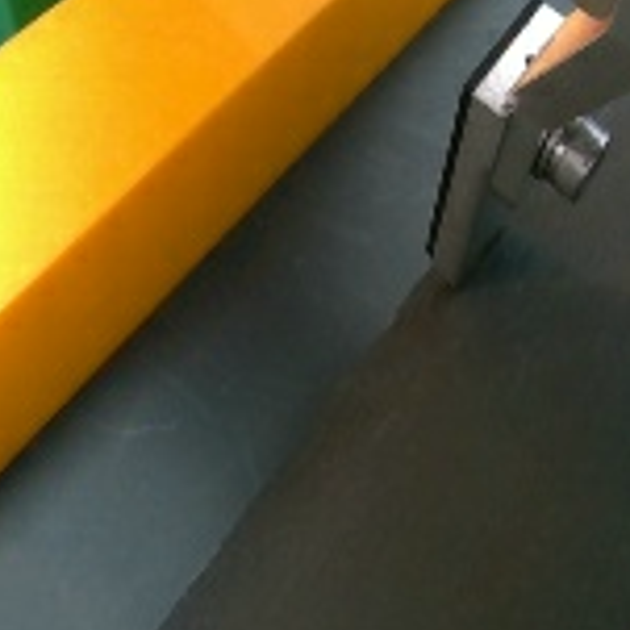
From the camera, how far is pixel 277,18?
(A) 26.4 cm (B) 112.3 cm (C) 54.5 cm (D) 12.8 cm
(D) 12.8 cm
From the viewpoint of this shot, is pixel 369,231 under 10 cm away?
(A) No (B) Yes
(A) No
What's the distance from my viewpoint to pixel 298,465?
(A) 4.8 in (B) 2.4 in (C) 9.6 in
(A) 4.8 in
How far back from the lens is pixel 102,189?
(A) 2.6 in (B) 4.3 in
(B) 4.3 in
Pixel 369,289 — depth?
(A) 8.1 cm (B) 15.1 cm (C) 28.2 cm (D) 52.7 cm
(B) 15.1 cm
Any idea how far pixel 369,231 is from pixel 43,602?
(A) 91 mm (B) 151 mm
(A) 91 mm
